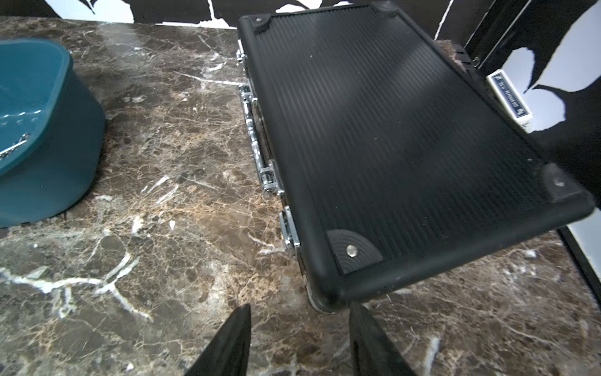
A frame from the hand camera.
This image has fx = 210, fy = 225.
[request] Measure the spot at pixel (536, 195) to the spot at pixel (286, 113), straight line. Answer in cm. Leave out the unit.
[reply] 18.7
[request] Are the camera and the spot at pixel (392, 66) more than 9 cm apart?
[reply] yes
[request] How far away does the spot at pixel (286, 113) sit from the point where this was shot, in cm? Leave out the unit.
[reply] 17.4
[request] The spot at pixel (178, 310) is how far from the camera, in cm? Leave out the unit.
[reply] 16.0
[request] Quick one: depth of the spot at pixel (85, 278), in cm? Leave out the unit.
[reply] 16.8
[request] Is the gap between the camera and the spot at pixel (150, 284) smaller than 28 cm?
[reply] yes
